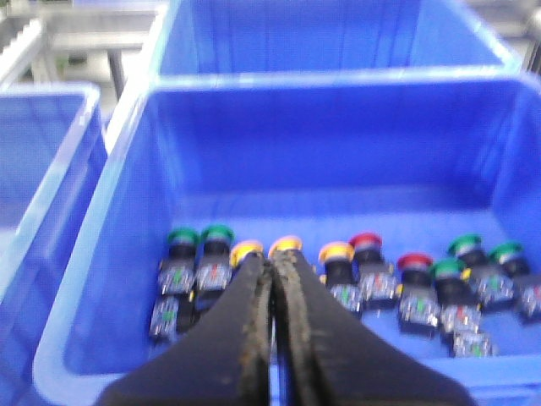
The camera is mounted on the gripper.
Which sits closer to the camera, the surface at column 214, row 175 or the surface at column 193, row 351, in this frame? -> I'd say the surface at column 193, row 351.
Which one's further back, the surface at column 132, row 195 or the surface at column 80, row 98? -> The surface at column 80, row 98, it's more distant.
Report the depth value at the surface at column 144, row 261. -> 15.4 inches or so.
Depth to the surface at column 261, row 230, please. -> Estimated at 19.9 inches.
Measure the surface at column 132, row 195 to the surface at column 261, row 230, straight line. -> 7.2 inches
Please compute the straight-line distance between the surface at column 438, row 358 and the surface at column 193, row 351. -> roughly 15.2 inches
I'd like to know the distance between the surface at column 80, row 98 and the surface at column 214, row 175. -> Approximately 6.8 inches.
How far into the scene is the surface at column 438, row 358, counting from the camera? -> 15.3 inches from the camera.
